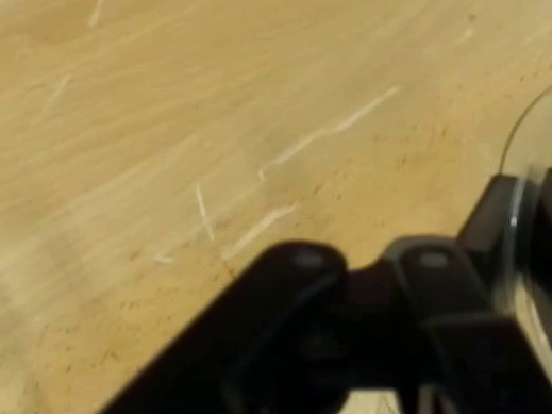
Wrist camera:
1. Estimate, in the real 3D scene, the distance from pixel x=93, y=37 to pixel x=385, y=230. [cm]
15.9 cm
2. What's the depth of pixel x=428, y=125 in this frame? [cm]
36.8 cm
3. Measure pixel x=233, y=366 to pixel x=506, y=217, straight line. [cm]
6.6 cm
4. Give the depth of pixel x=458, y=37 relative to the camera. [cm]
36.0 cm
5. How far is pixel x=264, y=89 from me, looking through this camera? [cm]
36.2 cm
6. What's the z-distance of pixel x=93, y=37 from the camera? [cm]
35.5 cm
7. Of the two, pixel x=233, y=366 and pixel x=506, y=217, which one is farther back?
pixel x=506, y=217
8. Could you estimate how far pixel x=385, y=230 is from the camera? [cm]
37.8 cm
